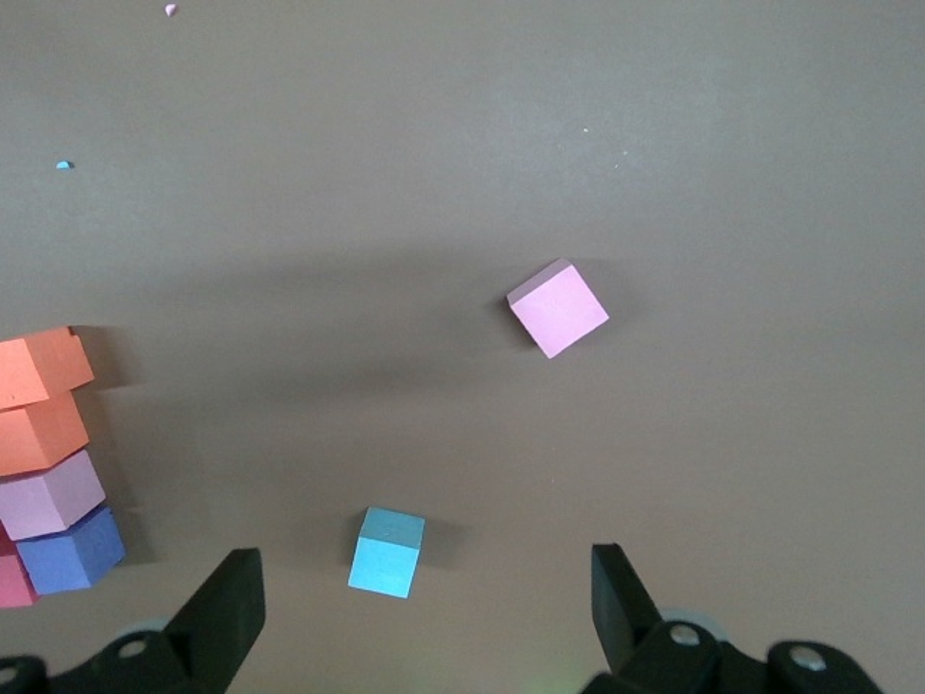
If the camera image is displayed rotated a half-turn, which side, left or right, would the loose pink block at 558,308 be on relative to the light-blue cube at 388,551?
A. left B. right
A.
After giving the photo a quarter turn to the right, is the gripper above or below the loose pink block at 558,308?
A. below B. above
B.
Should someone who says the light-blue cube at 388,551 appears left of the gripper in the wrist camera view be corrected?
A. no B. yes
A.
